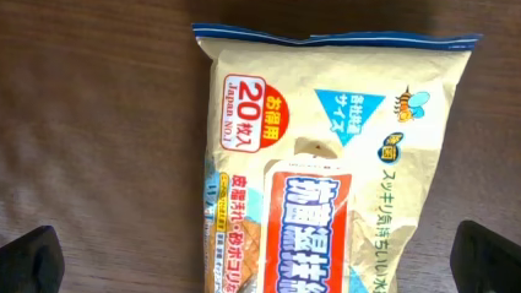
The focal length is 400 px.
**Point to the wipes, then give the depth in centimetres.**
<326, 204>, 21 cm

